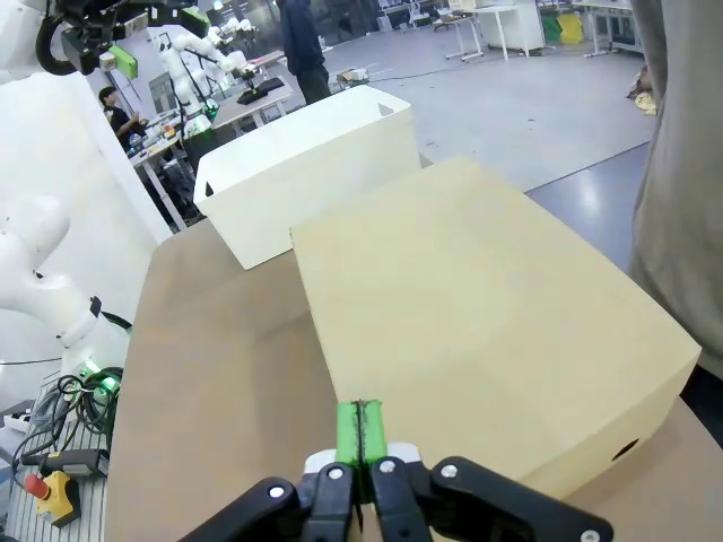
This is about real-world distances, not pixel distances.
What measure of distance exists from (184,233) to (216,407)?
0.52 m

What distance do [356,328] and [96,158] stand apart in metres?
1.62

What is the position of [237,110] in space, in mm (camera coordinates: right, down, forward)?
(-916, -1259, 2768)

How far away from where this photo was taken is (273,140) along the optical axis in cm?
74.8

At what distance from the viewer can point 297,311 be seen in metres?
0.53

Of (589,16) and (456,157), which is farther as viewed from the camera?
(589,16)

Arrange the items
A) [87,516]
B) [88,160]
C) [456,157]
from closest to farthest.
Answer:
[456,157] < [87,516] < [88,160]

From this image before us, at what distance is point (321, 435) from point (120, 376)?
53.3 centimetres

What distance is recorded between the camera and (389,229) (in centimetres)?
37.9

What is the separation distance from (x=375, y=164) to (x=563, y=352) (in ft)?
1.47

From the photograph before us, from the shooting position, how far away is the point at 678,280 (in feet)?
1.19

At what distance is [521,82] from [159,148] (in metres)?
3.39

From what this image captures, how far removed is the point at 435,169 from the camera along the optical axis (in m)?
0.44

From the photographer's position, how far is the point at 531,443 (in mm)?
194

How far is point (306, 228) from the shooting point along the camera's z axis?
42.3 cm

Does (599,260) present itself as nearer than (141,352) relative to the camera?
Yes

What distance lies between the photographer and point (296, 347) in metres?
0.48

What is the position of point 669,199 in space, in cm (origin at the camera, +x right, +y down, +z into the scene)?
(33.6, -8.8, 35.3)

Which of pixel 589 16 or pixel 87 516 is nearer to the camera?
pixel 87 516

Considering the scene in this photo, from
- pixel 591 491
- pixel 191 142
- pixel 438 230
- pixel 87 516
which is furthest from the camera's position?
pixel 191 142

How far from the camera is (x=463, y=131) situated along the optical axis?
9.988ft

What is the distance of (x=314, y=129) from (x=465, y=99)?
3.38 m

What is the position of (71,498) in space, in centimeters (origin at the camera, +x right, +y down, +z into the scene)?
(-52.0, 39.1, 52.8)
